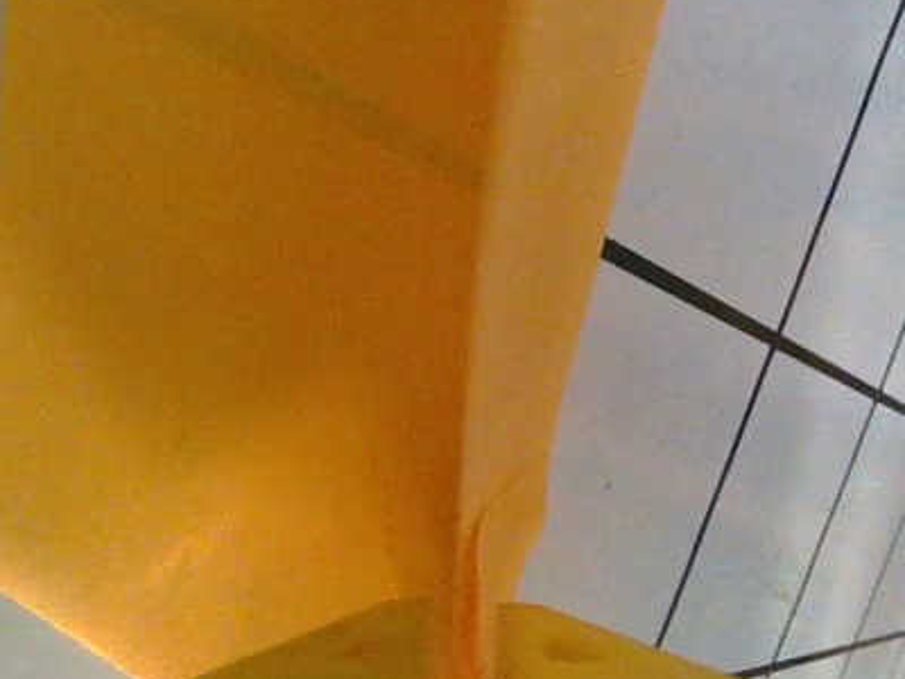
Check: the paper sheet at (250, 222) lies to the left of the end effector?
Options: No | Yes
Yes
